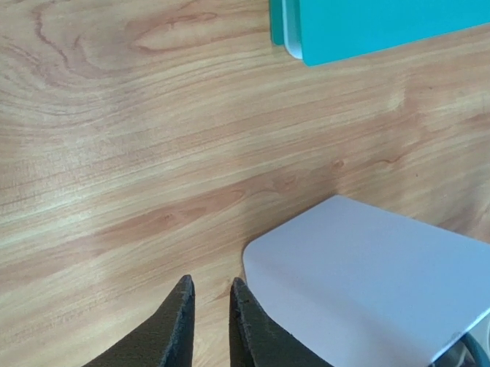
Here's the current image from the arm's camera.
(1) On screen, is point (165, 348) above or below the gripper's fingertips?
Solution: Below.
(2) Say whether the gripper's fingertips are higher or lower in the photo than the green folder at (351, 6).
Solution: Lower.
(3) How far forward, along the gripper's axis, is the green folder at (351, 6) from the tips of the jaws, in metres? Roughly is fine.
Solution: 0.18 metres.
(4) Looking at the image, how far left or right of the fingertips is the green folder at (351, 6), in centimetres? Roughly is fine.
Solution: 7 centimetres right.
